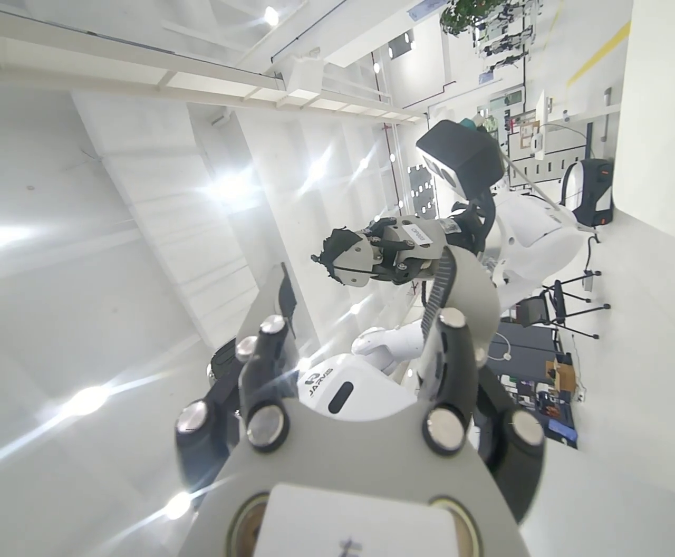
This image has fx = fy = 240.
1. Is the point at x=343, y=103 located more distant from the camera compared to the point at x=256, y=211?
yep
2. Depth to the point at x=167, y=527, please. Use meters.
approximately 2.57 m
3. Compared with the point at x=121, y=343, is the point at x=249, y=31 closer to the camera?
nope
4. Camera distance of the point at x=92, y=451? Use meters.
approximately 2.17 m
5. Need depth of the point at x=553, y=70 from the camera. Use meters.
approximately 3.56 m
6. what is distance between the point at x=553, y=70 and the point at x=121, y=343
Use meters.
approximately 6.61 m
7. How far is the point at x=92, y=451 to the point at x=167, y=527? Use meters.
approximately 1.28 m
